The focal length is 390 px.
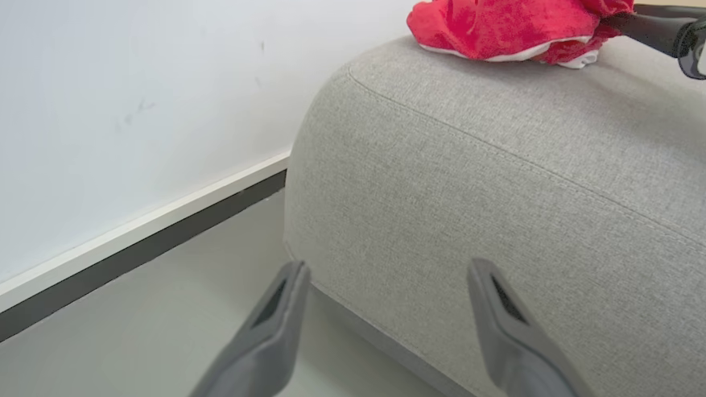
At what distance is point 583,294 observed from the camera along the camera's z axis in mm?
255

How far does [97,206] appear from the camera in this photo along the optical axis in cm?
47.7

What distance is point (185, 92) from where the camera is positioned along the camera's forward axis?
50.9 cm

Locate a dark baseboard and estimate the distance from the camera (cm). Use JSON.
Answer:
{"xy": [72, 291], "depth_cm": 48.8}

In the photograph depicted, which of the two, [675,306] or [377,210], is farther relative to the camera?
[377,210]

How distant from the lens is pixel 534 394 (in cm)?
6.7

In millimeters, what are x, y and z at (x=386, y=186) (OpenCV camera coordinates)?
(29, -10, 324)

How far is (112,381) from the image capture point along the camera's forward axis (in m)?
0.424

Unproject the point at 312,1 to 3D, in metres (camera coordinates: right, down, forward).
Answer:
(-0.057, -0.288, 0.610)

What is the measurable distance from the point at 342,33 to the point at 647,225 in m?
0.583

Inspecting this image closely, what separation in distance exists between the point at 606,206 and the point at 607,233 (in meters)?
0.019

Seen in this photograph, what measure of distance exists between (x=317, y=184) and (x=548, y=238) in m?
0.205

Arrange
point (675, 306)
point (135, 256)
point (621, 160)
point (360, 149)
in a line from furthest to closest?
1. point (135, 256)
2. point (360, 149)
3. point (621, 160)
4. point (675, 306)

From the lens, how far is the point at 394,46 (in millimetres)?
382

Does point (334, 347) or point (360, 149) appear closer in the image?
point (360, 149)

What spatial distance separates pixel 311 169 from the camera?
37.3cm

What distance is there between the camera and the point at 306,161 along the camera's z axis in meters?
0.377

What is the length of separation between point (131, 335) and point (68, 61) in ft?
0.998
